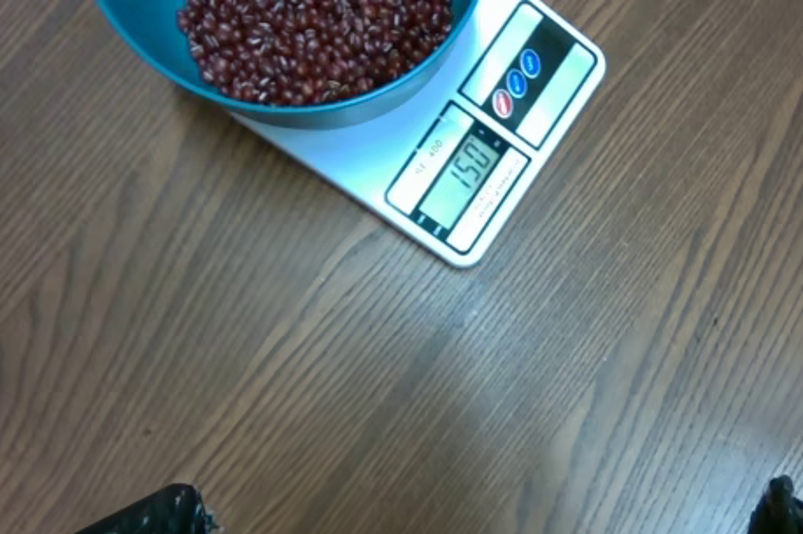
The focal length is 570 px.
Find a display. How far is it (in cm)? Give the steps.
Position in the image: (470, 167)
Endpoints: (435, 219), (485, 143)
Apparent span = sqrt((485 - 435)**2 + (219 - 143)**2) = 91 px
True span ~ 5.1 cm
Distance = focal length * true span / apparent span = 570 * 5.1 / 91 = 31.9 cm
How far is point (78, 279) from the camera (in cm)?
31.0
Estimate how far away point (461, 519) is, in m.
0.320
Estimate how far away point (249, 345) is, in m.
0.316
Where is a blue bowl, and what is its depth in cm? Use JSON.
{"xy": [162, 35], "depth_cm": 25.4}
